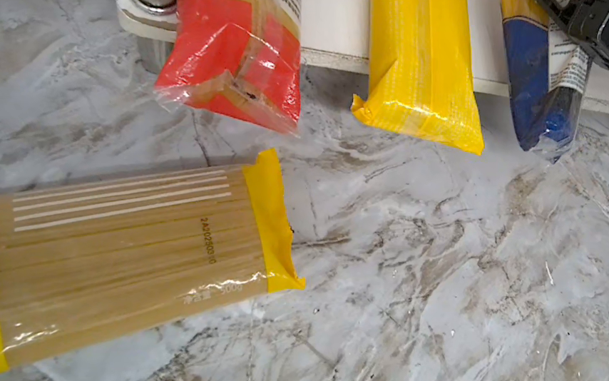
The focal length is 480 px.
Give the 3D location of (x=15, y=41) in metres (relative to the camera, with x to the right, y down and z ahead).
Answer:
(-0.179, -0.089, 0.348)

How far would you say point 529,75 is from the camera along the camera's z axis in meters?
0.32

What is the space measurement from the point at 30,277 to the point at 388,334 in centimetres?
20.6

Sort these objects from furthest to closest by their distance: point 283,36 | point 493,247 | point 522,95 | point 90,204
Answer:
point 493,247 > point 522,95 > point 90,204 > point 283,36

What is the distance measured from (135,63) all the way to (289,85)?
13.9cm

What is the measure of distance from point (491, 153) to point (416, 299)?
0.500 ft

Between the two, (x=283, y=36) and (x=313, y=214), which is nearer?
(x=283, y=36)

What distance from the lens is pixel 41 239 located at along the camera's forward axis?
0.28 metres

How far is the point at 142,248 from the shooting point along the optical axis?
0.954ft

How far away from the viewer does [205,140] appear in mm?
353

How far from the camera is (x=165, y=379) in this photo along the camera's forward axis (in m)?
0.29

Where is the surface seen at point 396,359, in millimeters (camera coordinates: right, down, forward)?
(64, 107, 322)

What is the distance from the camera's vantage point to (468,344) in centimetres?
33.7

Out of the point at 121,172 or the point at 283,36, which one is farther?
the point at 121,172

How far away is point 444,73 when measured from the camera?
12.01 inches

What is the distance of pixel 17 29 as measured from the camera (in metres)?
0.35

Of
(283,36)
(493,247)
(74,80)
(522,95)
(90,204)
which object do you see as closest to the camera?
(283,36)

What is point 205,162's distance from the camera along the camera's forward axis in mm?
347

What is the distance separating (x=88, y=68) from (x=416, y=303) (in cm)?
26.8

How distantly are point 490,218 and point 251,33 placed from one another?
0.24 meters

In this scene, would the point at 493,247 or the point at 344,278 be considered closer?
the point at 344,278

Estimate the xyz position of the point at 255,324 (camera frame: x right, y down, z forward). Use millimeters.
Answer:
(-27, 78, 313)

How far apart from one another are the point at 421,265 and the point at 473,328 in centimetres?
5.8
